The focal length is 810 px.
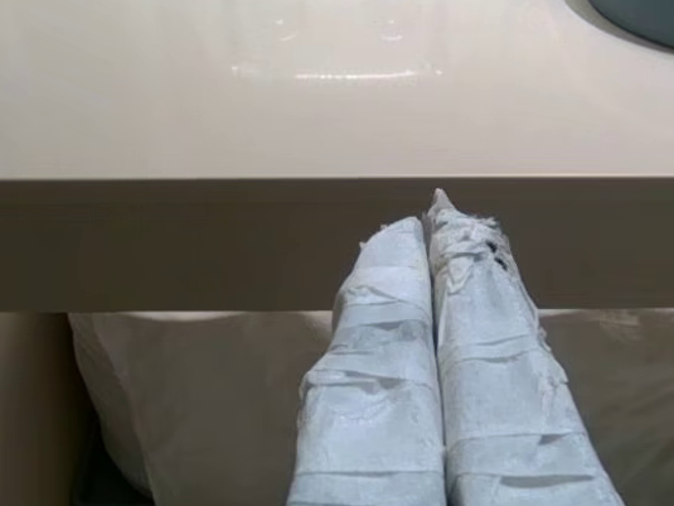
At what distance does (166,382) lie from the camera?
26.21 inches

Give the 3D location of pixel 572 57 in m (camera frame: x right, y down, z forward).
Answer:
(0.149, -0.123, 0.511)

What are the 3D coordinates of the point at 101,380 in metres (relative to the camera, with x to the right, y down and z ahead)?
(-0.203, 0.111, 0.703)

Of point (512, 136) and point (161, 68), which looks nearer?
point (512, 136)

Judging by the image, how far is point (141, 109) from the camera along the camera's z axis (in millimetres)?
469

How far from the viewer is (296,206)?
16.60 inches

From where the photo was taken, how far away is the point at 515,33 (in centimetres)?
53.8

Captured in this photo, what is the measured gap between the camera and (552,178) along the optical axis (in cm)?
40.8

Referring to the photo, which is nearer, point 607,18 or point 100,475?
point 607,18

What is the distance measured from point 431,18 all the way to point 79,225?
27.7cm

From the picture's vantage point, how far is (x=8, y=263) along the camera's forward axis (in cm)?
45.5

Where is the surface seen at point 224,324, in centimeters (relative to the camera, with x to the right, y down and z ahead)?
(-8.6, 5.6, 62.4)

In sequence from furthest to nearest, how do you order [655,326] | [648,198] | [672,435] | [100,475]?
[100,475] > [672,435] > [655,326] > [648,198]

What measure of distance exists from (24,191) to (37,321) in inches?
12.02

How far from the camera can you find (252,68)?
505 mm

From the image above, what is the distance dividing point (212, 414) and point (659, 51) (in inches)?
17.58

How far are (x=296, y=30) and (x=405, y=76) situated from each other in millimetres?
96

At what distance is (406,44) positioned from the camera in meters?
0.527

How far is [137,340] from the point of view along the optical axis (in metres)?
0.640

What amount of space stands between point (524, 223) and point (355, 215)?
0.089 m

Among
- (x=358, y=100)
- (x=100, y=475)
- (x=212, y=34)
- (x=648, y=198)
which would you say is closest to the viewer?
(x=648, y=198)

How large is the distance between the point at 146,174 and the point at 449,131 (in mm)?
162

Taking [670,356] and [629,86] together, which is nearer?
[629,86]
